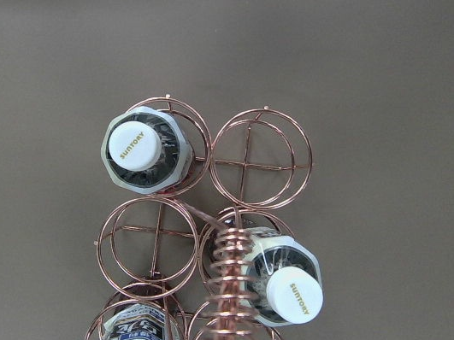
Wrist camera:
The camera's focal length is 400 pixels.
Prompt: How broad is the bottle at (146, 153)?
[A] 3 cm
[B] 6 cm
[C] 2 cm
[D] 1 cm
Response: B

